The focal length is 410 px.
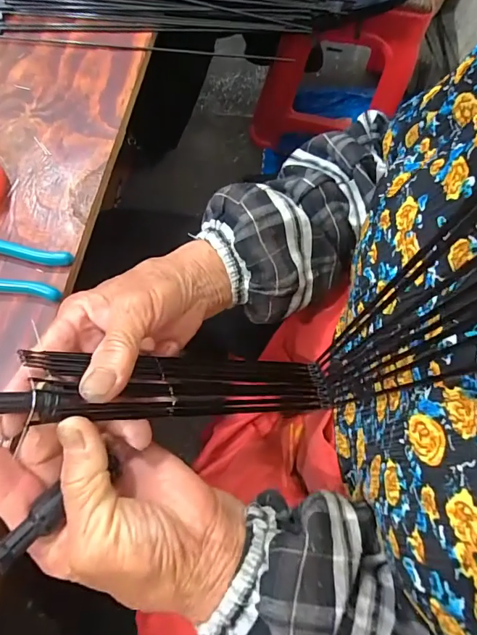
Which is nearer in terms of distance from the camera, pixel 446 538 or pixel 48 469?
pixel 446 538

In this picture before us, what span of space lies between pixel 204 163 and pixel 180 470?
3.749 feet

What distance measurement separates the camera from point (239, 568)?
24.3cm

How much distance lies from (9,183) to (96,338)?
0.550 feet

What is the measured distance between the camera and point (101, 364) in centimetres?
23.0

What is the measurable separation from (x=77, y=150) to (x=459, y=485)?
0.344 metres

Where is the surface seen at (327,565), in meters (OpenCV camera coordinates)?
(0.044, 0.117, 0.242)

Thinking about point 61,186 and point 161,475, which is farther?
point 61,186

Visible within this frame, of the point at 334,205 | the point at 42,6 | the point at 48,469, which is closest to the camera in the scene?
the point at 48,469

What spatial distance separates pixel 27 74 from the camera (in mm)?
340

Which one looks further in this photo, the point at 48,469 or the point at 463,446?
the point at 48,469

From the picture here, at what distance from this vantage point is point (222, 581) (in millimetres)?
240

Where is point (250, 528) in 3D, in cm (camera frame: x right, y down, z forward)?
(0.6, 10.7, 25.7)

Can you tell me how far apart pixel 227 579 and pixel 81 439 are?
0.336 ft

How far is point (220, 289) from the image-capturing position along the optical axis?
30.0cm

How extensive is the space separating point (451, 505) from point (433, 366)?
0.177 feet

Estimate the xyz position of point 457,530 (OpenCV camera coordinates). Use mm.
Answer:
(86, 77, 186)

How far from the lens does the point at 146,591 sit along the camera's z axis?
0.223 m

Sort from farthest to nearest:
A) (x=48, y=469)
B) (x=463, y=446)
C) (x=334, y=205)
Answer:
(x=334, y=205) → (x=48, y=469) → (x=463, y=446)

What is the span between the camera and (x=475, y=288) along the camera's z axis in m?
0.175

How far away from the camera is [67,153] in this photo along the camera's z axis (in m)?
0.328

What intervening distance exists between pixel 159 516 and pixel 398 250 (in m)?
0.187

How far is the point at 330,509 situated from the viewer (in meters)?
0.261
